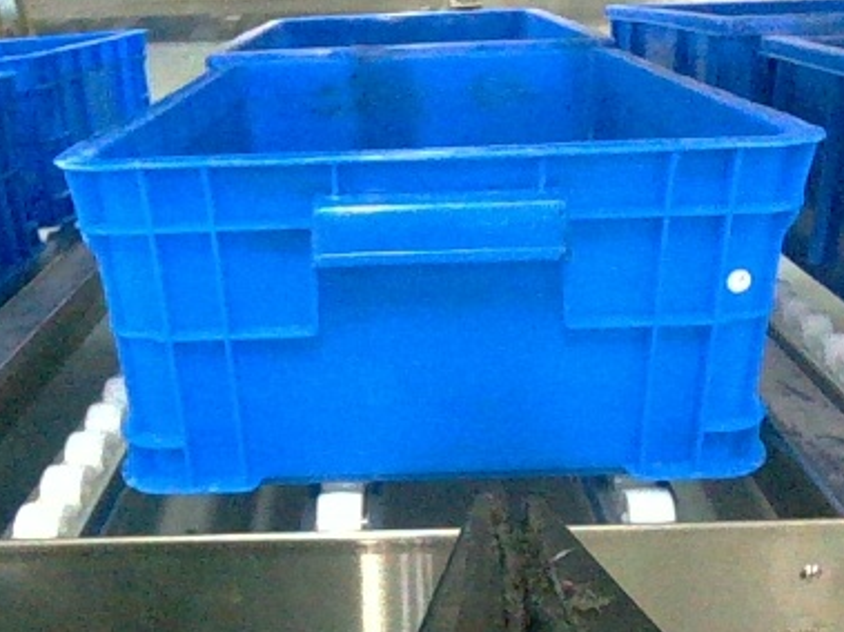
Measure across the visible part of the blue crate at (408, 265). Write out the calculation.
True size ≈ 28.9 cm
Edge pixels: (100, 275), (779, 255)
Size in the image = √((779 - 100)² + (275 - 255)²) = 679 px
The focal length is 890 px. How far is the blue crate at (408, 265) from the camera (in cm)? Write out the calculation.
Depth = focal length × true size / size in the image = 890 × 28.9 / 679 = 37.9 cm
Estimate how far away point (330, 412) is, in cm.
40.6
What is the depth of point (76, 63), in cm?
91.3
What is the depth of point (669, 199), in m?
0.36
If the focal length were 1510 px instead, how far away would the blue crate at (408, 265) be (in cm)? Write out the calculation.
Depth = focal length × true size / size in the image = 1510 × 28.9 / 679 = 64.3 cm
